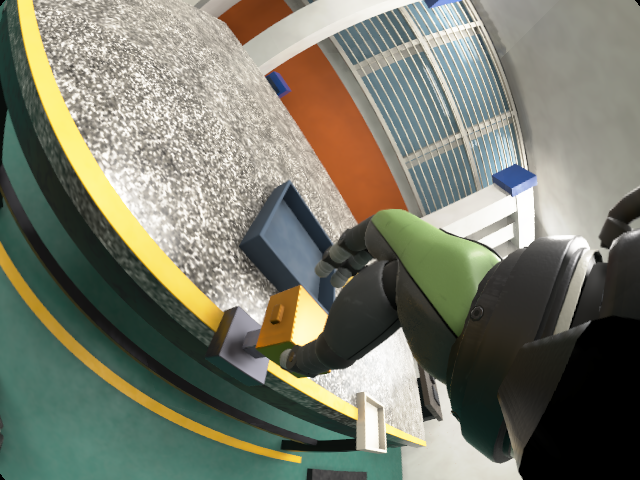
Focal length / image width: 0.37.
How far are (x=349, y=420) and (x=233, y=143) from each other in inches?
25.70

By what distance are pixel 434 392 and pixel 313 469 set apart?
62.85 inches

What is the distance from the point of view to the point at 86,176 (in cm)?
14.7

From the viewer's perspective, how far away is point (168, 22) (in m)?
0.341

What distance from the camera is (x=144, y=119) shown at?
24.2cm

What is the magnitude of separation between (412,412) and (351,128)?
2763 millimetres

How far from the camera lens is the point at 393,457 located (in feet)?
7.343

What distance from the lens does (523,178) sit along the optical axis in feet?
6.385

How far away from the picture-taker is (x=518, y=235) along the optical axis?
2.308 metres

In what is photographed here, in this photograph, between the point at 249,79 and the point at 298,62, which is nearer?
the point at 249,79

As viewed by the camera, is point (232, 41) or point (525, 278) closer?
point (525, 278)

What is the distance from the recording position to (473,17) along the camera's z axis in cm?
147.0

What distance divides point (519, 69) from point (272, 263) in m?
3.417

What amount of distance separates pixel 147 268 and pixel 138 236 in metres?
0.034

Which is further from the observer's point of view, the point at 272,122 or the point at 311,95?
the point at 311,95

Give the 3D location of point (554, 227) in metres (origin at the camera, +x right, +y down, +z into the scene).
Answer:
(3.511, -0.187, 2.341)

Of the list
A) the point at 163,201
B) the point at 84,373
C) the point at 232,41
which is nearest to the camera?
the point at 163,201

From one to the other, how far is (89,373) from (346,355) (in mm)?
1032

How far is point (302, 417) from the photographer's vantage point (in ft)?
1.592

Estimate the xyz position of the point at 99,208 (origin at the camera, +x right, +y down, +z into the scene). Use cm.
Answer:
(-21.0, -3.0, 15.7)

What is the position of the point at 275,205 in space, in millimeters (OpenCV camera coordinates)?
(-78, -61, 411)

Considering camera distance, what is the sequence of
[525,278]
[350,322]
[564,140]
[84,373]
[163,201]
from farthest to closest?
[564,140], [84,373], [163,201], [350,322], [525,278]

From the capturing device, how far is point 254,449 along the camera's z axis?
91.1 centimetres
